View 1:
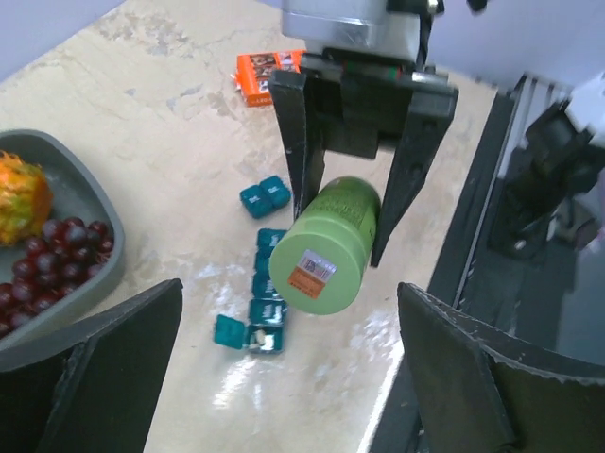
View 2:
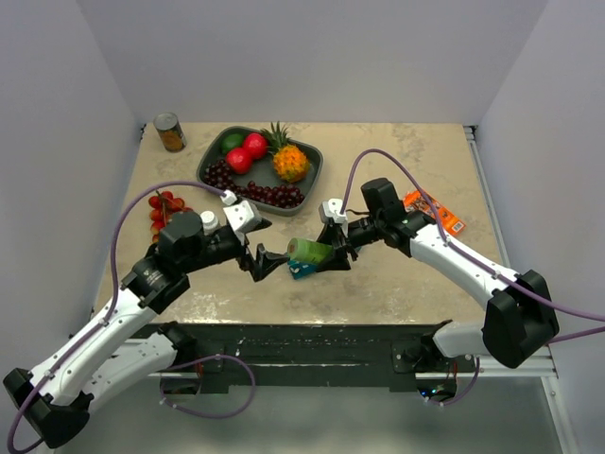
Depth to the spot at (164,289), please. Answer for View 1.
approx. 0.131m
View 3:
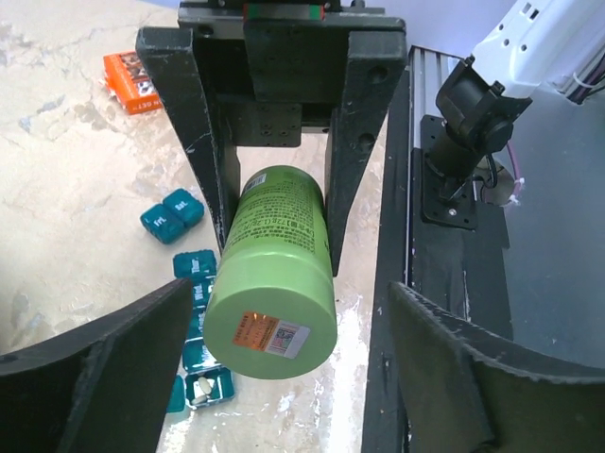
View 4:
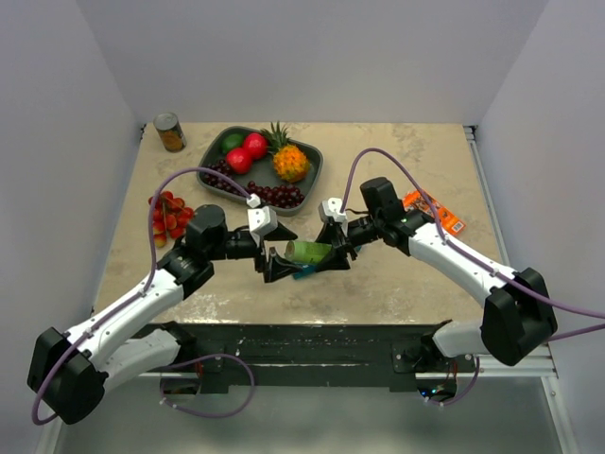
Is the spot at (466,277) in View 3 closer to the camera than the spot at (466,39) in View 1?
yes
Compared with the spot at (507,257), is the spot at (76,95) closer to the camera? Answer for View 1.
no
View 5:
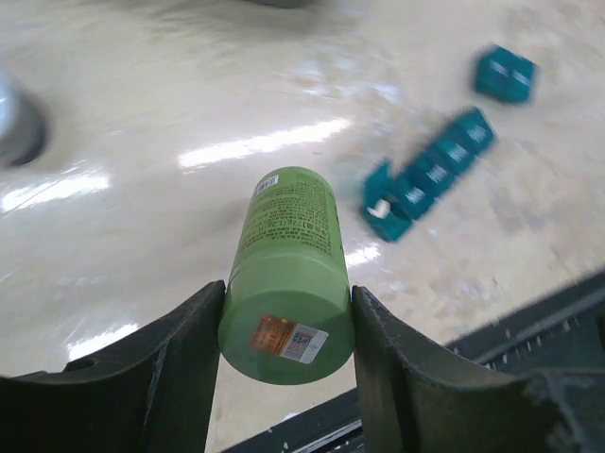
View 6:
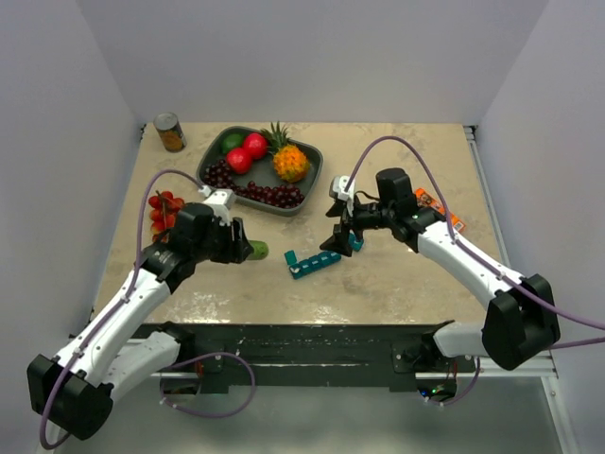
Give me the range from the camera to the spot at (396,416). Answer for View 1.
approx. 0.369m
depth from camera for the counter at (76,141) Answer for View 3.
approx. 0.444m
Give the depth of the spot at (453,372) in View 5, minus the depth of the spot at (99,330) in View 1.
-0.027m
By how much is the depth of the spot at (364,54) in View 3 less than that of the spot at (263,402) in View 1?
0.235m
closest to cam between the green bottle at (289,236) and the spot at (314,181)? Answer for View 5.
the green bottle at (289,236)
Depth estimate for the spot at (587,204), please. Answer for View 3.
approx. 0.513m
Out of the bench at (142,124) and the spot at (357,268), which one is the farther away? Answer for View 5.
the spot at (357,268)
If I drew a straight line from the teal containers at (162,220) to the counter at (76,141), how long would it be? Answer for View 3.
approx. 0.177m
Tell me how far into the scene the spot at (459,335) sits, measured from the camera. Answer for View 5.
approx. 0.356m
